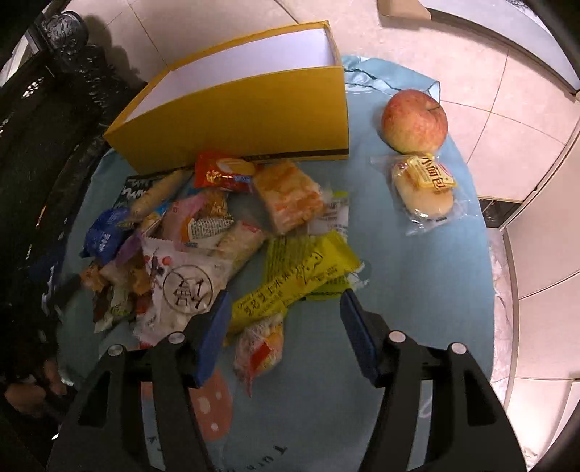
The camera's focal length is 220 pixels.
Which sits in front relative to the camera, the small orange-and-white packet @ (259, 345) or the open yellow box @ (247, 120)?
(A) the small orange-and-white packet
(B) the open yellow box
(A)
What is the depth value of the wrapped bun @ (423, 192)?
(A) 16.8 cm
(B) 35.0 cm
(A)
What's the distance from my viewpoint to the apple @ (413, 122)?
(A) 34.9 cm
(B) 17.6 cm
(C) 69.0 cm
(B)
Tell me the distance from the viewpoint to the long yellow packet @ (301, 276).
(A) 27.0 cm
(B) 42.7 cm
(C) 17.1 cm
(C)
Tell me the distance between the camera and the light blue cloth @ (417, 291).
(A) 16.9 cm
(B) 27.4 cm
(A)
Camera distance of point (137, 242)?
(A) 7.5 cm
(B) 18.2 cm
(C) 11.7 cm
(B)
Camera-to-point (145, 70) range?
(A) 58.1 cm
(B) 12.9 cm
(C) 21.3 cm
(D) 35.1 cm
(D)
